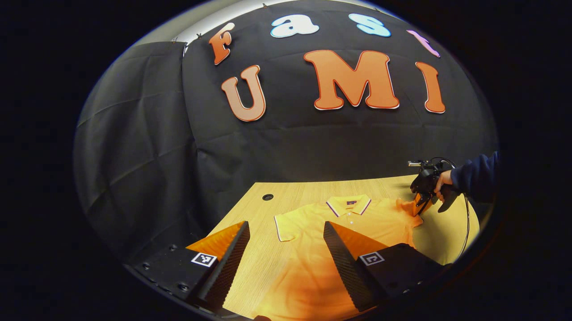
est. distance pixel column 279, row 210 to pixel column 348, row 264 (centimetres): 51.7
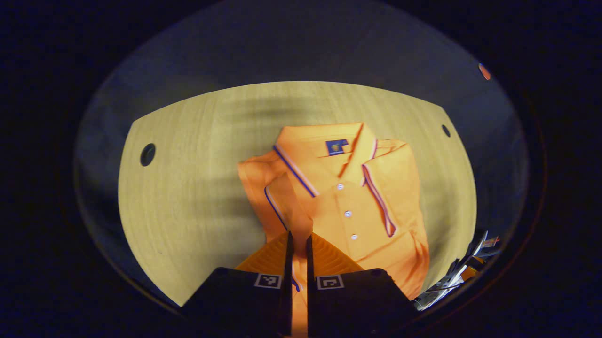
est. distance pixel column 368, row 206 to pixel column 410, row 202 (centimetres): 10.2
